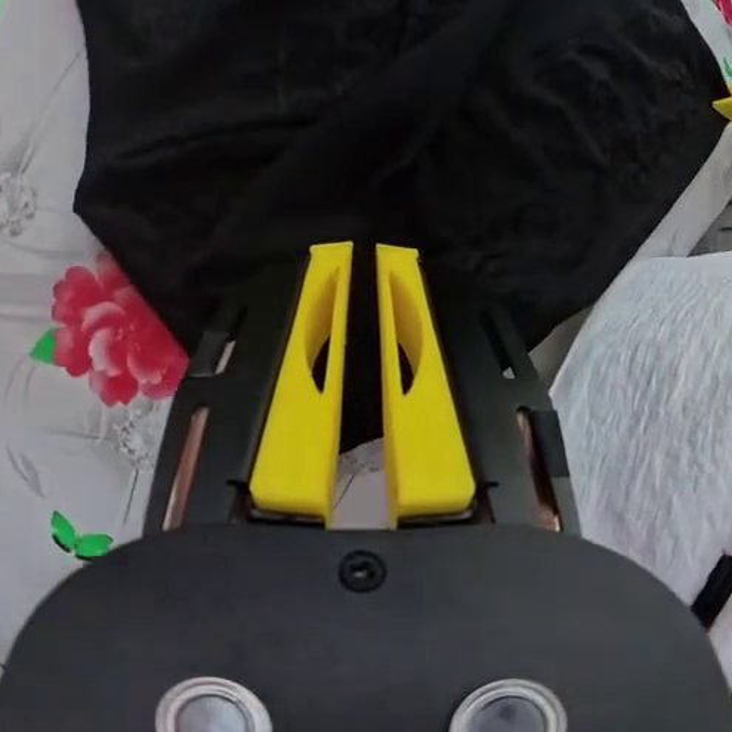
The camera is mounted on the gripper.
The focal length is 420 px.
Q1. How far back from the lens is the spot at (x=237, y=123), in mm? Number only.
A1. 161

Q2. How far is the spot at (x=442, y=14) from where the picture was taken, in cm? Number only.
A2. 17.1

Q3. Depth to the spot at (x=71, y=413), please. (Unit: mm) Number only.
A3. 179

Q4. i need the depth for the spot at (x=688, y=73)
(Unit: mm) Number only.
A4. 243

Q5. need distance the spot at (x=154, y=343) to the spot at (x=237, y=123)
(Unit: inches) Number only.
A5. 4.3

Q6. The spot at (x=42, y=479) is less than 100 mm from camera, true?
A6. No

